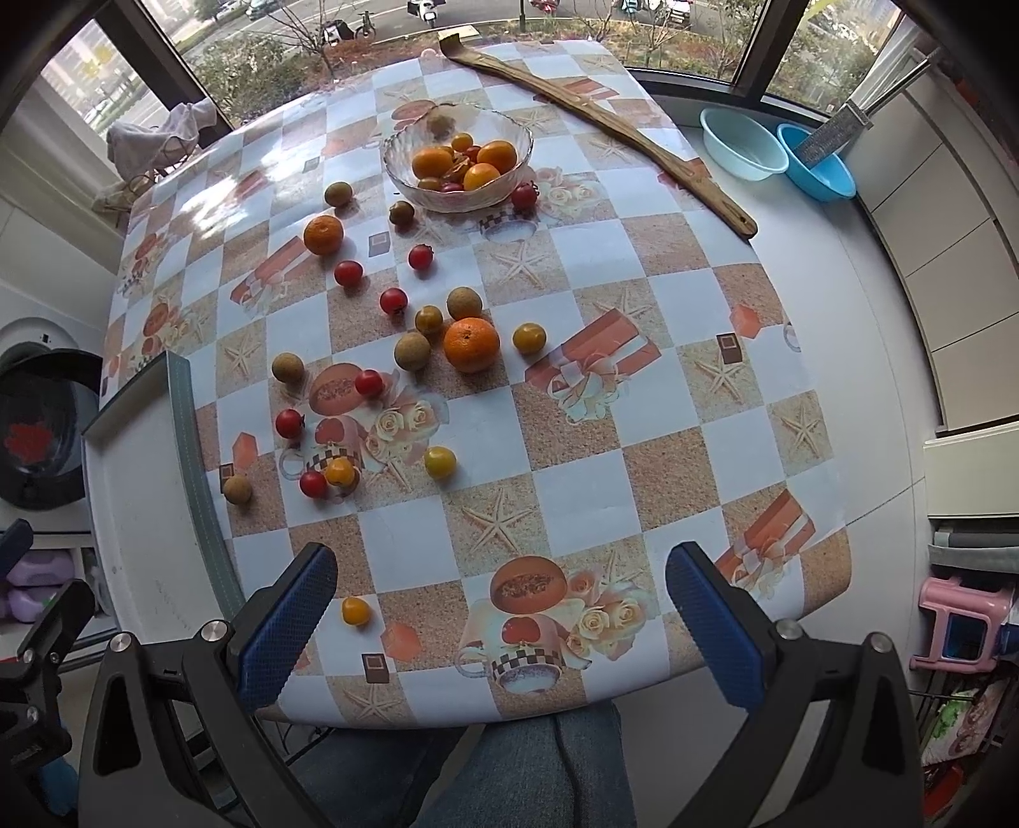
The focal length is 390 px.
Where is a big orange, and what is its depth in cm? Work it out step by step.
Position in the image: (472, 340)
Opposite edges: (443, 345), (499, 345)
Size in the image = 499 − 443 = 56 px
Actual size ≈ 3.8 cm
Distance from the camera = focal length × actual size ÷ size in the image = 390 × 3.8 ÷ 56 = 26.5 cm
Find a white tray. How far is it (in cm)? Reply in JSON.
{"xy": [196, 590], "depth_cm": 26.4}
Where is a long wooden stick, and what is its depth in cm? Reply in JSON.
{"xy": [578, 107], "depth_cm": 30.1}
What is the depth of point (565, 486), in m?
0.267
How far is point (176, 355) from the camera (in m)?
0.280
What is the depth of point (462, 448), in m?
0.275
